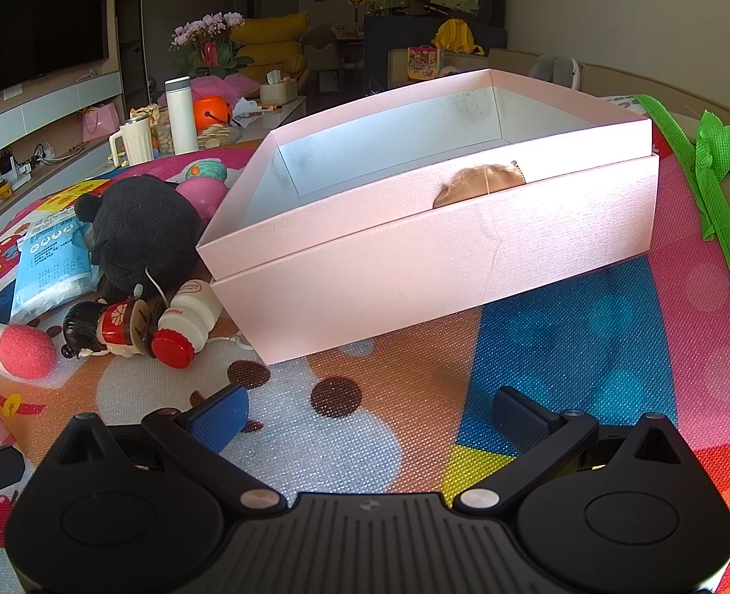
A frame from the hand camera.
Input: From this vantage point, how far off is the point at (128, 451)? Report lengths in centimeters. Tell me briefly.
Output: The point at (128, 451) has a depth from the camera of 7.4 centimeters.
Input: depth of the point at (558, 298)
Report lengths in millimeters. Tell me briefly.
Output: The camera is separated from the point at (558, 298) by 174 millimeters.
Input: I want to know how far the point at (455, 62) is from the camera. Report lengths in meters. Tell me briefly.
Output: The point at (455, 62) lies at roughly 1.864 meters from the camera.
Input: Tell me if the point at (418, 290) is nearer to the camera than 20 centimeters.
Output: Yes.
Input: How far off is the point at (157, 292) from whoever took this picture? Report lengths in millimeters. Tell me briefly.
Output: The camera sees the point at (157, 292) at a depth of 188 millimeters.
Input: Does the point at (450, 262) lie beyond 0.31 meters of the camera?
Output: No.
